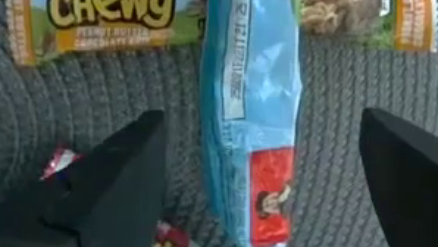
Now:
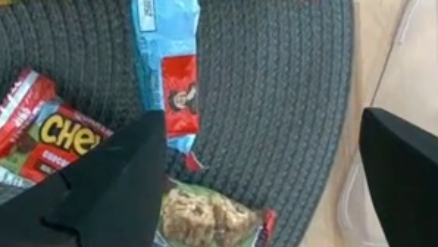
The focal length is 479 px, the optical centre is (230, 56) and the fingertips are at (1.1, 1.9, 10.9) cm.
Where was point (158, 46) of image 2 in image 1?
[246, 137]
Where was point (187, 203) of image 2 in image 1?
out of view
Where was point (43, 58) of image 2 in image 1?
[79, 129]
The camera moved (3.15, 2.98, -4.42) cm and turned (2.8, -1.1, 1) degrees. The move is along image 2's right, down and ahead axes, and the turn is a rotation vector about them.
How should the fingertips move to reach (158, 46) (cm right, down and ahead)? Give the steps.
In image 1: (246, 137)
Lens distortion: small
With the camera's turn undone = (246, 137) rotated by (-2.8, 1.1, -1) degrees = (257, 161)
Disparity in y = 161 − 46 = 115 px
Pixels from centre = 161 − 56 = 105 px
Depth = (focal length × move down − pixels from centre × move ahead) ÷ disparity = (479 × 2.98 − 105 × (-4.42)) ÷ 115 = (1427.42 − (-464.1)) ÷ 115 = 1891.52 ÷ 115 = 16.4 cm
Right of the camera = (x − centre x) × depth ÷ focal length = (158 − 230) × 16.4 ÷ 479 = -2.5 cm
Down from the camera = (y − centre y) × depth ÷ focal length = (46 − 56) × 16.4 ÷ 479 = -0.3 cm
From the fingertips = (right, down, depth) − fingertips = (-2.5, -0.3, 16.4) − (1.1, 1.9, 10.9) = (-3.6, -2.2, 5.5) cm
Would the fingertips close on that exact spot? no
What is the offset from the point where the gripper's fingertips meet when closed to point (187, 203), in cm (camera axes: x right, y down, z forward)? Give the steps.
In image 1: out of view, so can't triangulate
Depth ≈ 19.1 cm
Right of the camera = (x − centre x) × depth ÷ focal length = (187 − 230) × 19.1 ÷ 479 = -1.7 cm
Down from the camera = (y − centre y) × depth ÷ focal length = (203 − 56) × 19.1 ÷ 479 = 5.9 cm
From the fingertips = (right, down, depth) − fingertips = (-1.7, 5.9, 19.1) − (1.1, 1.9, 10.9) = (-2.8, 4.0, 8.2) cm
Would the fingertips close on that exact spot? no
